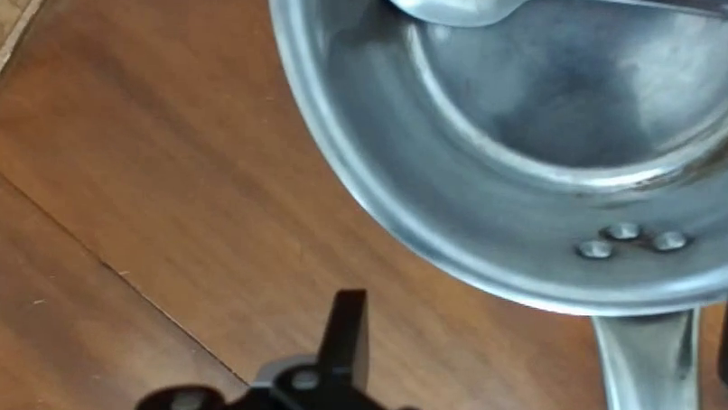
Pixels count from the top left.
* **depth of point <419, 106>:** 21.6 cm
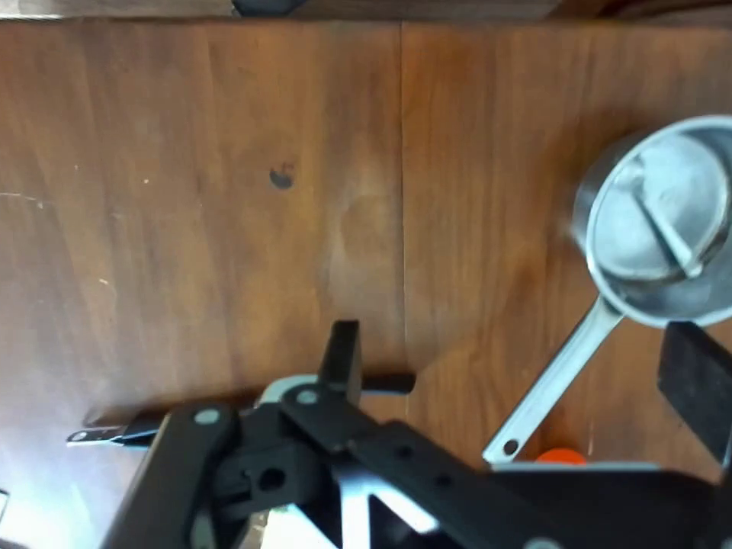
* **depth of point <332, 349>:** 13.8 cm
